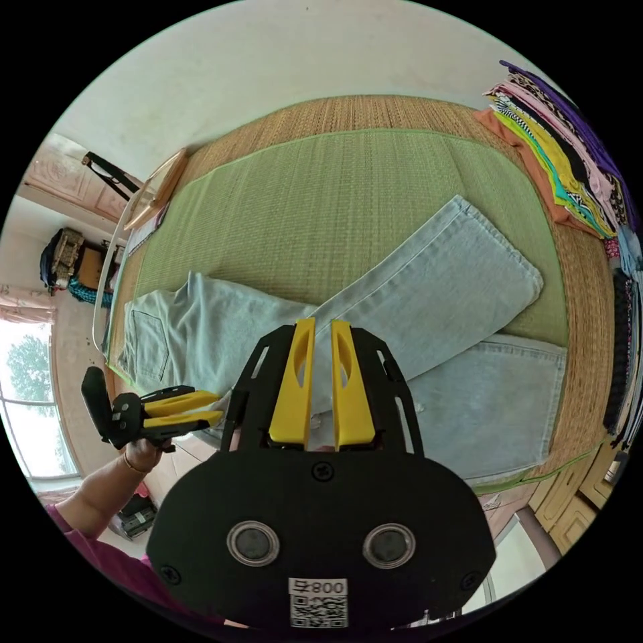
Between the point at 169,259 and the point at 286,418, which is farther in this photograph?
the point at 169,259

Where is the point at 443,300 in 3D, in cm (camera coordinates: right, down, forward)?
(14.5, -3.2, 20.2)

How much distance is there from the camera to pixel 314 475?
0.044m

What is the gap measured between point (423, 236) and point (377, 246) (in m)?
0.067

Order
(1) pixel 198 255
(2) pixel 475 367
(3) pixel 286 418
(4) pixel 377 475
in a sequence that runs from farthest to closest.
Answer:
(1) pixel 198 255 → (2) pixel 475 367 → (3) pixel 286 418 → (4) pixel 377 475

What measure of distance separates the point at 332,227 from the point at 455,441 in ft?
1.128

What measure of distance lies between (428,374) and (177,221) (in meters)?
0.701

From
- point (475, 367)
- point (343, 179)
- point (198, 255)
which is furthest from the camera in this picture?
point (198, 255)

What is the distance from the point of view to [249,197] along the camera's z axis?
0.321 m

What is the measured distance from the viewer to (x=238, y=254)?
0.307 m

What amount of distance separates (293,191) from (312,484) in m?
0.387

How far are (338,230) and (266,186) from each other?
20.5 cm

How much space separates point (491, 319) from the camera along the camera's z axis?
17.8 centimetres

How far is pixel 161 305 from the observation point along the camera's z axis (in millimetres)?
343

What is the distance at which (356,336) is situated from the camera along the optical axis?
0.337ft

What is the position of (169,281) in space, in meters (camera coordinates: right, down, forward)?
(-0.393, -0.113, 0.373)

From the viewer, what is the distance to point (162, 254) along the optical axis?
40.6cm

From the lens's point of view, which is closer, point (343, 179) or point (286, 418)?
point (286, 418)

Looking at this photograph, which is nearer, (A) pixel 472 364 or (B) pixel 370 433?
(B) pixel 370 433

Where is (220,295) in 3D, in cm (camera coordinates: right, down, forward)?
(-17.6, -5.3, 28.7)

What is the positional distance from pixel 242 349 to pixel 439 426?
0.299m

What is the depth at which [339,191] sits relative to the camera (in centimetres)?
26.7

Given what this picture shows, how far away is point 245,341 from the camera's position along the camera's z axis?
27.4 cm
